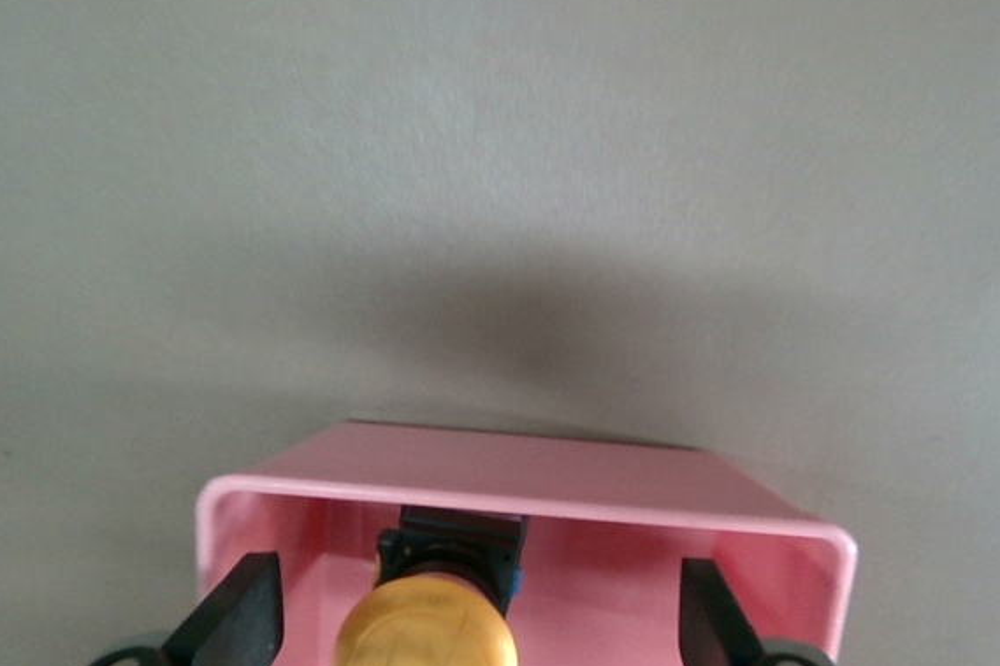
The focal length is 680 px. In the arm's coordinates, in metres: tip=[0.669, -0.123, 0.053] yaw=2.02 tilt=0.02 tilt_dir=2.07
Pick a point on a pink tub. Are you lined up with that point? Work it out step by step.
Pink tub: at (619, 510)
Where the gripper would land: (486, 575)
Gap right in the picture ≈ 0.031 m
Gap up in the picture ≈ 0.020 m
Picture right, in the arm's axes = (cos(yaw), sin(yaw)) = (cos(2.02), sin(2.02)) = (-0.434, 0.901)
Picture up, in the arm's axes = (-sin(yaw), cos(yaw)) = (-0.901, -0.434)
Move = gap right × picture right + gap up × picture up = 0.031 × (-0.434, 0.901) + 0.020 × (-0.901, -0.434) = (-0.031, 0.019) m
New position = tip + move = (0.669, -0.123) + (-0.031, 0.019) = (0.638, -0.104) m
Length of the move = √((-0.031)² + 0.019²) = 0.036 m
Lined up (within 0.02 m)? 0.036 ≥ 0.02, so no
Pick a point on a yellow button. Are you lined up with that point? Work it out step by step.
Yellow button: at (427, 663)
Where the gripper would land: (486, 575)
Gap right in the picture ≈ -0.011 m
Gap up in the picture ≈ -0.005 m
Picture right, in the arm's axes = (cos(yaw), sin(yaw)) = (cos(2.02), sin(2.02)) = (-0.434, 0.901)
Picture up, in the arm's axes = (-sin(yaw), cos(yaw)) = (-0.901, -0.434)
Move = gap right × picture right + gap up × picture up = -0.011 × (-0.434, 0.901) + (-0.005) × (-0.901, -0.434) = (0.009, -0.008) m
New position = tip + move = (0.669, -0.123) + (0.009, -0.008) = (0.678, -0.131) m
Length of the move = √(0.009² + (-0.008)²) = 0.012 m
Lined up (within 0.02 m)? 0.012 < 0.02, so yes
